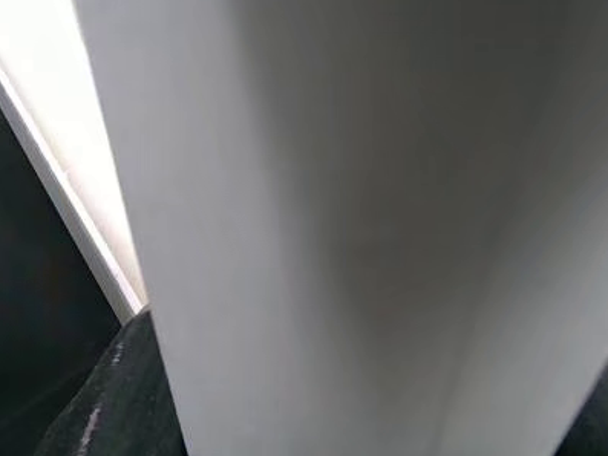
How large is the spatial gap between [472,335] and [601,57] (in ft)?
0.084

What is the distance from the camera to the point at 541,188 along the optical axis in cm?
5.0

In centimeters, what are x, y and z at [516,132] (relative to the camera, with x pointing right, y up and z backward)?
(1.6, 0.7, -4.7)

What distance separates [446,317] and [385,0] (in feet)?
0.091

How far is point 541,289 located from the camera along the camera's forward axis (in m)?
0.056

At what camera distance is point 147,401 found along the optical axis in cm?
6.2

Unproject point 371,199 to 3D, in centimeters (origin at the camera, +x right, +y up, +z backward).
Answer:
(0.5, 0.2, -5.1)

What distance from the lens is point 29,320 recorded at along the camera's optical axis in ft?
0.539

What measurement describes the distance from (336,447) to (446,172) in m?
0.026

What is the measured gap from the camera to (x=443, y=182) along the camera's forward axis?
4.9cm

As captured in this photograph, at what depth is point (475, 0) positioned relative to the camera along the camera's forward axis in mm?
43

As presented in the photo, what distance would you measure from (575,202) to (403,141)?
16 mm

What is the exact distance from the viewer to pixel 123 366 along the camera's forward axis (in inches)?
2.57

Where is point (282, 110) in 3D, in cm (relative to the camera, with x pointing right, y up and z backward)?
(-0.2, 0.9, -4.9)

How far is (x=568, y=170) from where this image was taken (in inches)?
1.96

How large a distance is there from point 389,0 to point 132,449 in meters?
0.045

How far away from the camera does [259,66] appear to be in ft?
0.157
